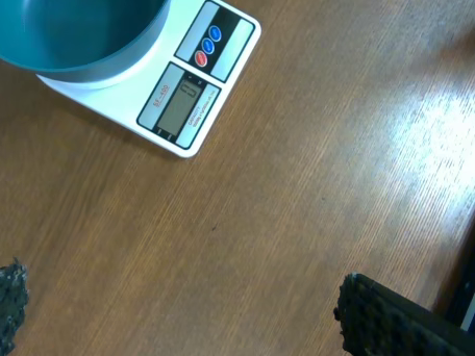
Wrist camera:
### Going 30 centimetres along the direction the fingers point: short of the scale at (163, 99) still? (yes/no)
No.

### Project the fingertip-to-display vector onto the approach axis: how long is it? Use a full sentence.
The approach depth from the fingertips to the display is about 24.4 centimetres.

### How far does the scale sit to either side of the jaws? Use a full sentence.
In the left-right direction, the scale is displaced from the claw by 2.3 centimetres left.

